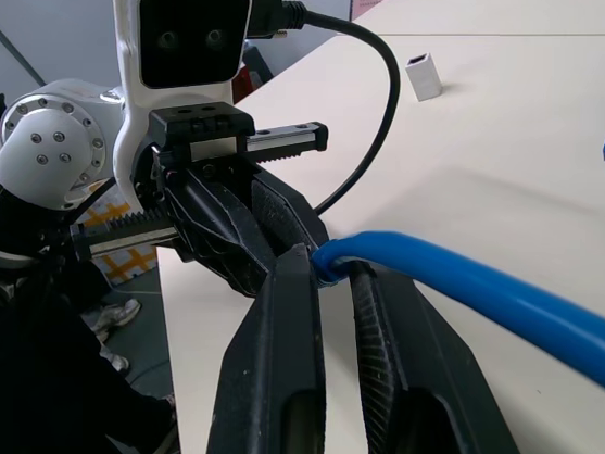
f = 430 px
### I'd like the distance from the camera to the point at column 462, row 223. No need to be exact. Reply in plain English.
Approximately 10 inches.

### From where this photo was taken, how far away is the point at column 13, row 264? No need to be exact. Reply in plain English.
Around 10 inches.

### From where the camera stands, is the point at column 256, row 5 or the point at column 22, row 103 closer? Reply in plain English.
The point at column 256, row 5, it seems.

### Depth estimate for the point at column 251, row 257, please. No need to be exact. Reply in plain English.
The depth is 4 inches.

